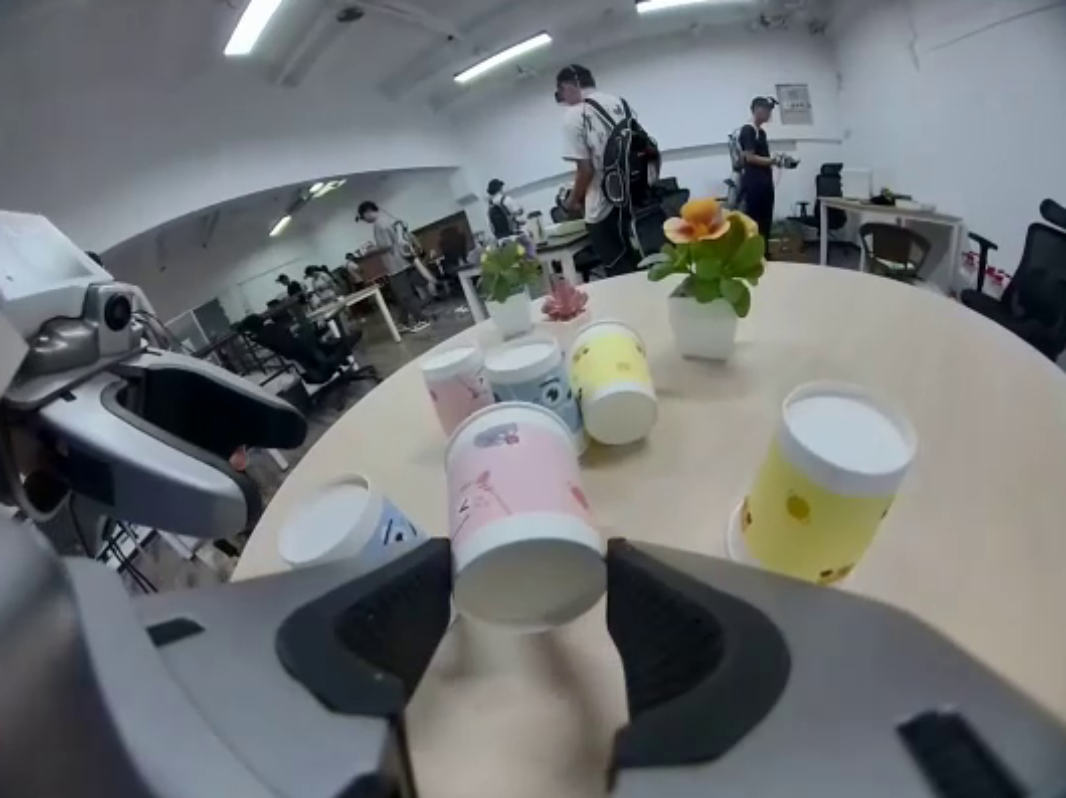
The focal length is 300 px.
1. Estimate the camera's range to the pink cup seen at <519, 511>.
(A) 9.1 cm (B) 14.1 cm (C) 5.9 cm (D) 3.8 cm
A
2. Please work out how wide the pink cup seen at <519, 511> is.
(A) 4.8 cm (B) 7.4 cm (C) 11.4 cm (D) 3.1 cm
A
